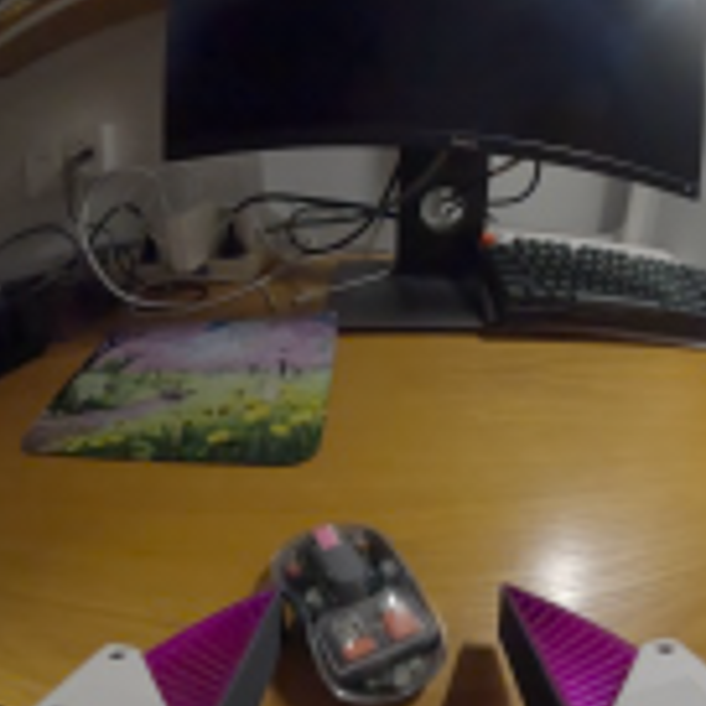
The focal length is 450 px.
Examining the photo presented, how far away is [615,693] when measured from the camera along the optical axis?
0.217 ft

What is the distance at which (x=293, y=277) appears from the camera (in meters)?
0.585

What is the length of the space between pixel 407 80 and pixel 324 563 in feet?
1.258

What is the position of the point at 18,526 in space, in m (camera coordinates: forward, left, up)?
(0.232, 0.239, -0.106)

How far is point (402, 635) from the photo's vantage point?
14.8 centimetres

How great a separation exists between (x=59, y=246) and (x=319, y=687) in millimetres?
798

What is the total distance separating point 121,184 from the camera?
0.630 meters

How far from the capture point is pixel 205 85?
350 millimetres

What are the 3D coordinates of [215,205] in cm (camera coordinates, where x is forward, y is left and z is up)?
(57.4, 18.7, 20.5)

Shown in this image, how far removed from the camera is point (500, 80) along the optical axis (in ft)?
1.141

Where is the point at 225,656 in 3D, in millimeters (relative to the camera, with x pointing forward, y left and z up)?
(98, 37, -79)

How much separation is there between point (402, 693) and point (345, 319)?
35.6 cm

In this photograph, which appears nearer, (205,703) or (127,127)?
(205,703)

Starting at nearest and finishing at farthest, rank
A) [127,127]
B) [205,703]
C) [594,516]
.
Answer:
[205,703] → [594,516] → [127,127]

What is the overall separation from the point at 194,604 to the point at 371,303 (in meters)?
0.350

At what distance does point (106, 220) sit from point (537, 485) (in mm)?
655

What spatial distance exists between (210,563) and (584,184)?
741 mm

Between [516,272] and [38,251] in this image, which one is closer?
[516,272]

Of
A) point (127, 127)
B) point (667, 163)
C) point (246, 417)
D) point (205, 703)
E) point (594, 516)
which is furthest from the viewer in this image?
point (127, 127)

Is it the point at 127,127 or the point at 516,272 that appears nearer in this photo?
the point at 516,272

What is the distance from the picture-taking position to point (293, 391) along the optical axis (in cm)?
35.4

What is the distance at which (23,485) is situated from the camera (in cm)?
26.7

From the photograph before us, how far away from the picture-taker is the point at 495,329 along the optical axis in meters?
0.438
